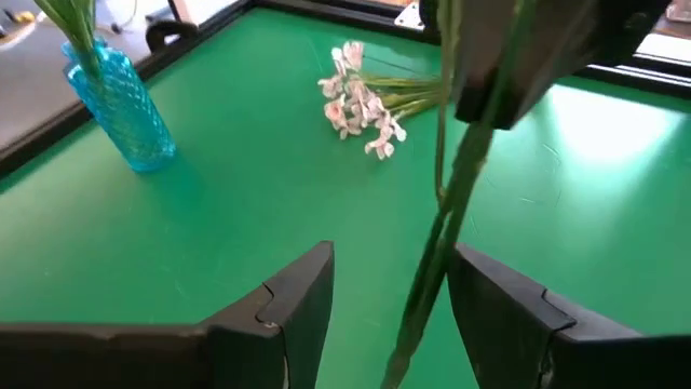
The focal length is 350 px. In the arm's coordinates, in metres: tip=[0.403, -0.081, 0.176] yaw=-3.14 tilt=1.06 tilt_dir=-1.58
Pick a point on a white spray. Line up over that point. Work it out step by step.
White spray: pixel (362, 103)
Where the gripper would land: below the picture
Error right in the picture ≈ 0.007 m
Error up in the picture ≈ 0.294 m
Picture right, in the arm's axes = (cos(yaw), sin(yaw)) = (cos(-3.14), sin(-3.14)) = (-1.000, -0.002)
Picture up, in the arm's axes = (-sin(yaw), cos(yaw)) = (0.002, -1.000)
Move = error right × picture right + error up × picture up = 0.007 × (-1.000, -0.002) + 0.294 × (0.002, -1.000) = (-0.006, -0.294) m
New position = tip + move = (0.403, -0.081) + (-0.006, -0.294) = (0.397, -0.375) m
Distance to move = √((-0.006)² + (-0.294)²) = 0.294 m
Lined up to begin with (within 0.02 m)? 0.294 ≥ 0.02, so no
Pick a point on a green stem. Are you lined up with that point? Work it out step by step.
Green stem: pixel (437, 259)
Where the gripper would land: below the picture
Error right in the picture ≈ 0.015 m
Error up in the picture ≈ -0.005 m (as if seen from straight overhead; perspective puts the point's pixel above the landing spot)
Picture right, in the arm's axes = (cos(yaw), sin(yaw)) = (cos(-3.14), sin(-3.14)) = (-1.000, -0.002)
Picture up, in the arm's axes = (-sin(yaw), cos(yaw)) = (0.002, -1.000)
Move = error right × picture right + error up × picture up = 0.015 × (-1.000, -0.002) + (-0.005) × (0.002, -1.000) = (-0.015, 0.005) m
New position = tip + move = (0.403, -0.081) + (-0.015, 0.005) = (0.388, -0.076) m
Distance to move = √((-0.015)² + 0.005²) = 0.016 m
Lined up (within 0.02 m)? 0.016 < 0.02, so yes
